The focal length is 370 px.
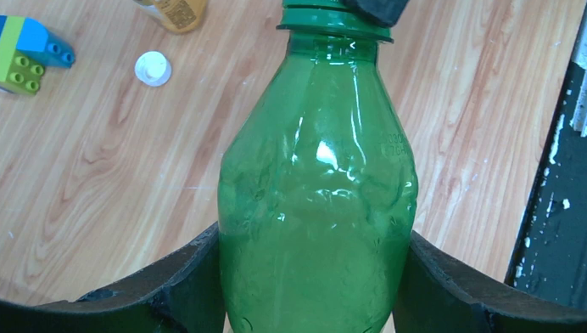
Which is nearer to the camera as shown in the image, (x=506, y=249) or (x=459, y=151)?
(x=506, y=249)

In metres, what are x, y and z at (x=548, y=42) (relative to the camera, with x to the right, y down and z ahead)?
(0.216, -0.106, 0.300)

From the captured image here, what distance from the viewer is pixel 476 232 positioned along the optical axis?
27.6 centimetres

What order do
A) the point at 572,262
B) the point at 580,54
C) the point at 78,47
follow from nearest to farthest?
the point at 572,262 < the point at 580,54 < the point at 78,47

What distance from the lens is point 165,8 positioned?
0.315 metres

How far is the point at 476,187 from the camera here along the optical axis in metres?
0.283

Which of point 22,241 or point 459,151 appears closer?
point 459,151

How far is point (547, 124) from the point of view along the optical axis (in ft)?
0.934

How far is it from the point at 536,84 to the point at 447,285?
11.25 inches

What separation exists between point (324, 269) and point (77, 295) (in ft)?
1.015

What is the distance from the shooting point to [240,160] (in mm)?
101

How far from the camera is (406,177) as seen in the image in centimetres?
9.9

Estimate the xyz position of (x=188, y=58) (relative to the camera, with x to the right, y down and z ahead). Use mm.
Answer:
(-97, -101, 354)

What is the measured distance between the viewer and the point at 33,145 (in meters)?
0.361

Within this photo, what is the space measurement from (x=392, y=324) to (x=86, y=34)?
1.284 feet

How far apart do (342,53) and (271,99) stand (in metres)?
0.022

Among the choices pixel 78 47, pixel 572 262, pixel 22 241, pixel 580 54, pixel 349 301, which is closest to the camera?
pixel 349 301

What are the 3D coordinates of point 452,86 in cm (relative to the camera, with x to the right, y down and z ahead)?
(13.5, -6.8, 30.5)

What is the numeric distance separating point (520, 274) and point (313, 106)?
0.845ft

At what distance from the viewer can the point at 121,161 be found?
34.1 centimetres

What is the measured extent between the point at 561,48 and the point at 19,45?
47.6cm

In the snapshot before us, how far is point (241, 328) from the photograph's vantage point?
0.353 feet
